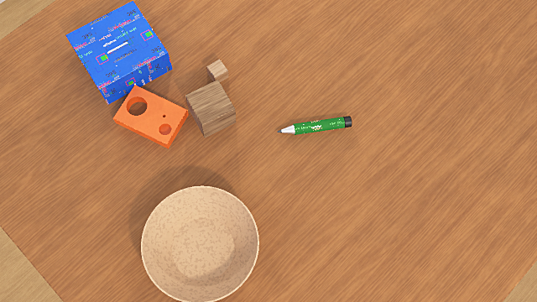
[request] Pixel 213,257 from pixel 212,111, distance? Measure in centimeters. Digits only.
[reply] 22.7
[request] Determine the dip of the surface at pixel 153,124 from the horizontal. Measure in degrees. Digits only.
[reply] 0
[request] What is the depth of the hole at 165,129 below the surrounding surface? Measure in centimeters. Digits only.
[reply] 1.2
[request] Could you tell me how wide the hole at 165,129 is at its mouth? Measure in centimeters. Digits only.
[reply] 2.0
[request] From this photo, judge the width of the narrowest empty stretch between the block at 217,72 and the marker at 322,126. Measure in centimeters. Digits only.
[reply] 13.1
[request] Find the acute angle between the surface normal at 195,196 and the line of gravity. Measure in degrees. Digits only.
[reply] 61
